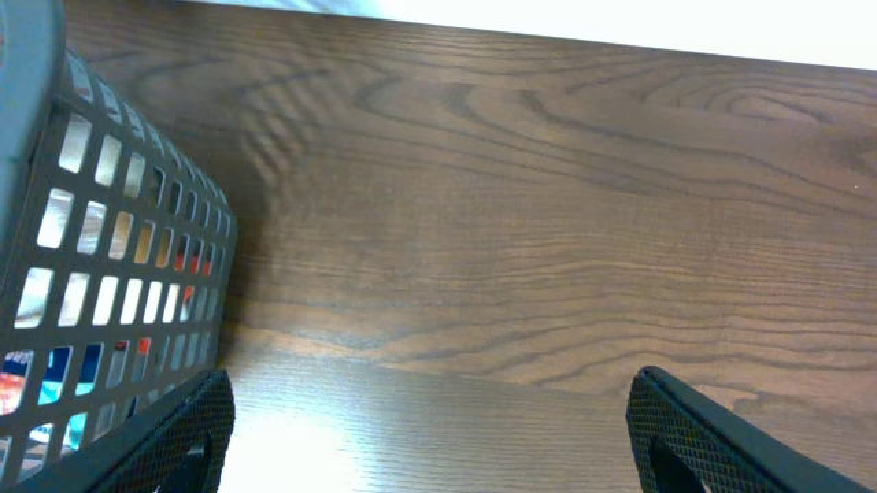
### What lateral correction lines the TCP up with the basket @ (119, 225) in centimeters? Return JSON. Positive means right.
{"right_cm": -17.2}

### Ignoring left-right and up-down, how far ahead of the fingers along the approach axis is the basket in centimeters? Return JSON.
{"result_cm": 15.0}

